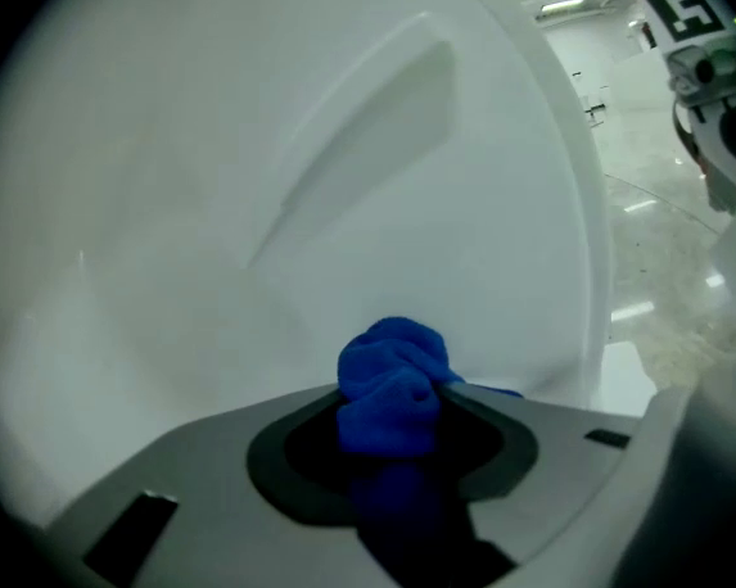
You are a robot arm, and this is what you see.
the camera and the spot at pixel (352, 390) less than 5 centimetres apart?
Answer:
No.
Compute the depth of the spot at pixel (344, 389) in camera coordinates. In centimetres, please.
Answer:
8.0 centimetres.
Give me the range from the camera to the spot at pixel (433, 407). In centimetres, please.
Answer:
6.7 centimetres.
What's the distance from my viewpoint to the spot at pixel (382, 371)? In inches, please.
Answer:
3.1 inches.
